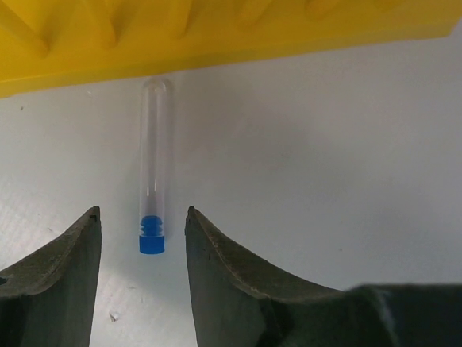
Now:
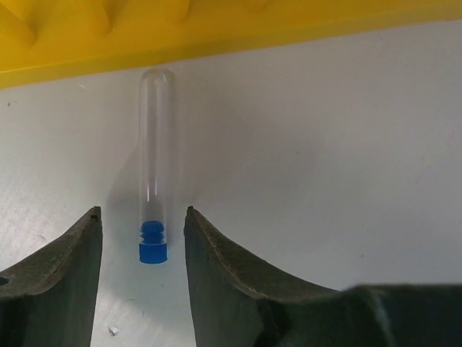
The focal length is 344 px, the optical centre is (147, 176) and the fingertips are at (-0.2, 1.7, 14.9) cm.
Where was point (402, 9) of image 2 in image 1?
[375, 29]
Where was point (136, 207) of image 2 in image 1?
[136, 203]
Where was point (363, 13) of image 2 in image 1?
[341, 32]
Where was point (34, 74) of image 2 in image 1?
[46, 81]
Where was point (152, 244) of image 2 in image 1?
[151, 236]
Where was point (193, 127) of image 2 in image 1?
[189, 131]
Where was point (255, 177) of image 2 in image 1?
[245, 175]
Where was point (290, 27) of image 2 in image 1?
[277, 43]
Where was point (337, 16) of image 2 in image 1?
[318, 34]
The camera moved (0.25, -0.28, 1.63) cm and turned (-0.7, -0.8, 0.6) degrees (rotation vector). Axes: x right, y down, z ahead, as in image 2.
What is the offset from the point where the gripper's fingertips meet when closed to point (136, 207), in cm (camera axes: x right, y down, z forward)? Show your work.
Same point in image 1: (136, 203)
Lens distortion: small
Corrected for the turn = (136, 203) rotated by (0.7, 0.8, -0.6) degrees = (141, 199)
Shift in y = 199 - 207 = -8 px, too small to triangulate
Estimated depth: about 15.8 cm
Right of the camera = (x - centre x) * depth / focal length = (136 - 147) * 15.8 / 344 = -0.5 cm
Down from the camera = (y - centre y) * depth / focal length = (207 - 176) * 15.8 / 344 = 1.4 cm
From the fingertips = (right, down, depth) - fingertips = (-0.5, 1.4, 15.8) - (-0.2, 1.7, 14.9) = (-0.3, -0.3, 0.9) cm
If I closed now, would that point be between the fingertips? maybe
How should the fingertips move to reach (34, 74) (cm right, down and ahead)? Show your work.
Same point in image 1: (46, 81)
Lens distortion: small
Corrected for the turn = (46, 81) rotated by (0.7, 0.8, -0.6) degrees = (50, 78)
Shift in x = 50 - 34 = 16 px
Pixels from centre = 50 - 147 = -97 px
Depth = (focal length * move right - pixels from centre * move ahead) / shift = (344 * 0.25 - (-97) * 1.63) / 16 = (86 - (-158.11)) / 16 = 244.11 / 16 = 15.3 cm
Right of the camera = (x - centre x) * depth / focal length = (34 - 147) * 15.3 / 344 = -5.0 cm
Down from the camera = (y - centre y) * depth / focal length = (74 - 176) * 15.3 / 344 = -4.5 cm
From the fingertips = (right, down, depth) - fingertips = (-5.0, -4.5, 15.3) - (-0.2, 1.7, 14.9) = (-4.8, -6.2, 0.4) cm
If I closed now, would that point be between the fingertips? no
